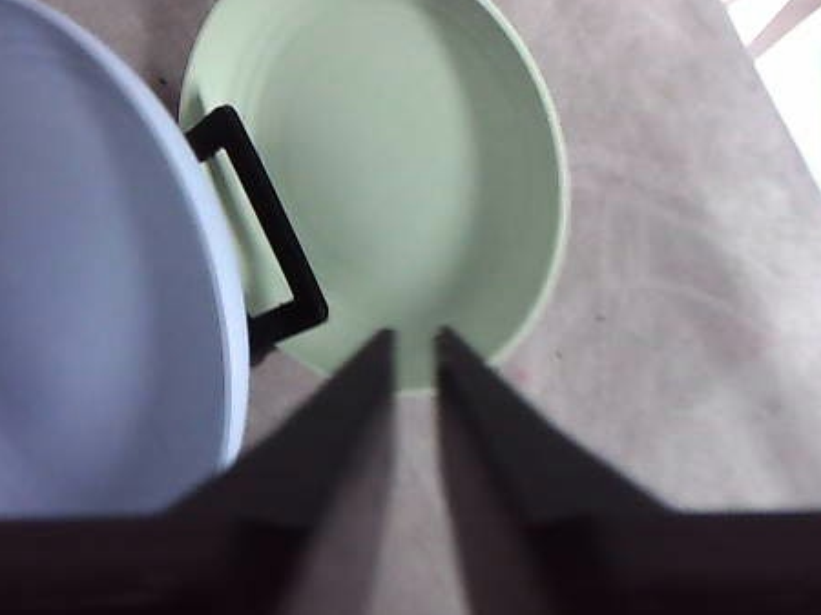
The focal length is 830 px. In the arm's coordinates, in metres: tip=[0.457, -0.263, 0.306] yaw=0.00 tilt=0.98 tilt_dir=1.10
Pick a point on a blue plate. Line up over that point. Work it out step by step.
Blue plate: at (19, 260)
Going straight down, the gripper lands at: (95, 489)
Offset right in the image ≈ -0.037 m
Offset up in the image ≈ 0.076 m
Image right, in the arm's axes = (cos(yaw), sin(yaw)) = (cos(0.00), sin(0.00)) = (1.000, 0.000)
Image up, in the arm's axes = (-sin(yaw), cos(yaw)) = (0.000, 1.000)
Move = offset right × image right + offset up × image up = -0.037 × (1.000, 0.000) + 0.076 × (0.000, 1.000) = (-0.037, 0.076) m
New position = tip + move = (0.457, -0.263) + (-0.037, 0.076) = (0.420, -0.187) m
Distance to move = √((-0.037)² + 0.076²) = 0.085 m
Lined up to begin with (within 0.02 m)? 0.085 ≥ 0.02, so no
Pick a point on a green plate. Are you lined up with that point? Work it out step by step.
Green plate: at (384, 148)
Going straight down, the gripper lands at: (95, 489)
Offset right in the image ≈ 0.094 m
Offset up in the image ≈ 0.146 m
Image right, in the arm's axes = (cos(yaw), sin(yaw)) = (cos(0.00), sin(0.00)) = (1.000, 0.000)
Image up, in the arm's axes = (-sin(yaw), cos(yaw)) = (0.000, 1.000)
Move = offset right × image right + offset up × image up = 0.094 × (1.000, 0.000) + 0.146 × (0.000, 1.000) = (0.094, 0.146) m
New position = tip + move = (0.457, -0.263) + (0.094, 0.146) = (0.551, -0.117) m
Distance to move = √(0.094² + 0.146²) = 0.174 m
Lined up (within 0.02 m)? 0.174 ≥ 0.02, so no
